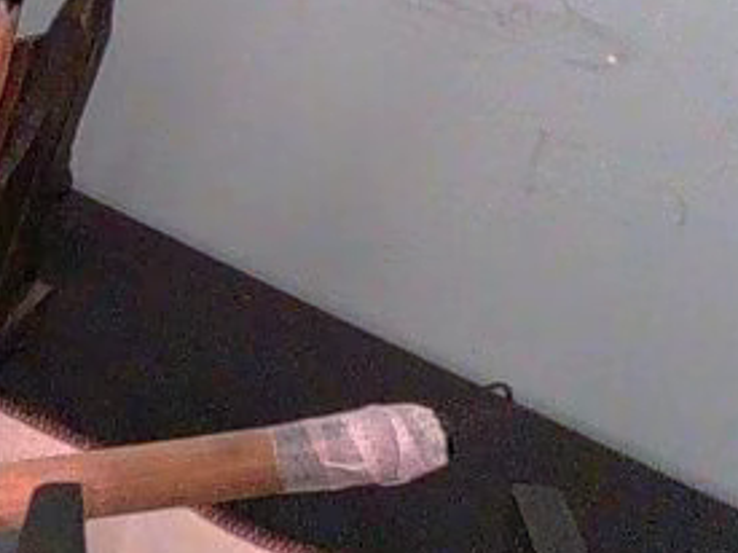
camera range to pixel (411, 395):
453 mm
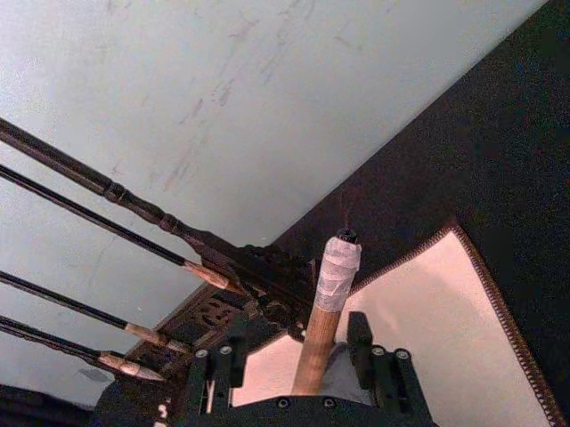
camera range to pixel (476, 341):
200 mm
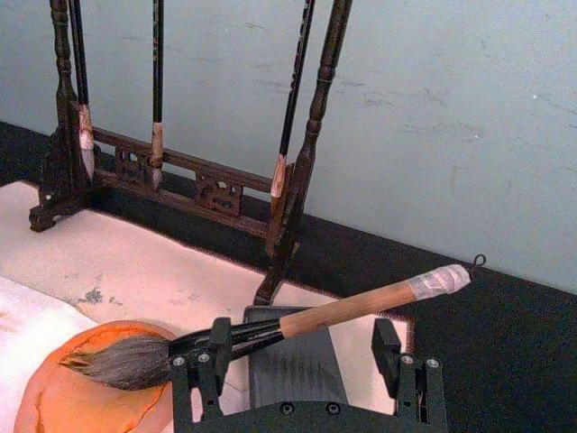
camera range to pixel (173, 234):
404 mm
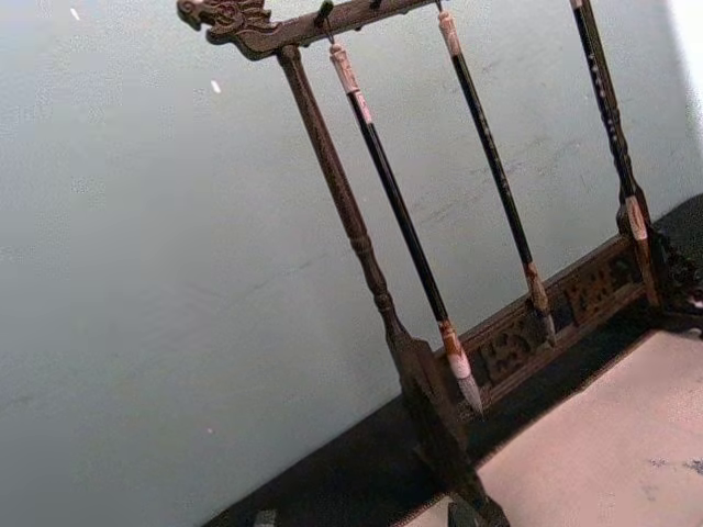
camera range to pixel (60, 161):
336 mm
